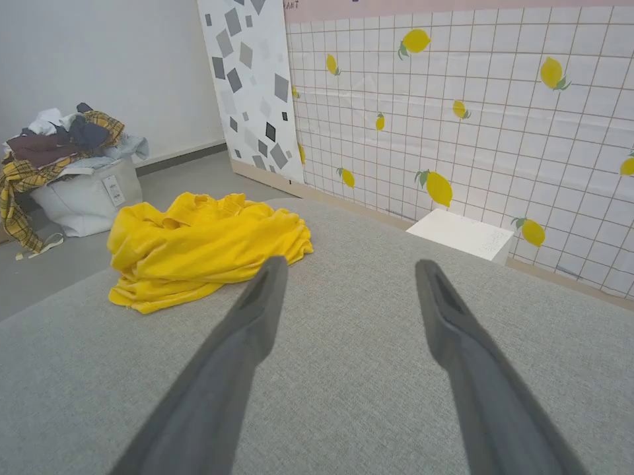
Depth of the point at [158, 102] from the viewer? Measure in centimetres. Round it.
177 centimetres
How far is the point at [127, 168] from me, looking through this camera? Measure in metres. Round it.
1.36 metres
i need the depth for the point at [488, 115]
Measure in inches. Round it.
29 inches
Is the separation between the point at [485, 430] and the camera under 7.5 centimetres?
Yes
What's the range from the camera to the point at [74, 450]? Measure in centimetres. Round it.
22 centimetres
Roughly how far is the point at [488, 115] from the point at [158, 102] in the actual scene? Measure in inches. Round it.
66 inches
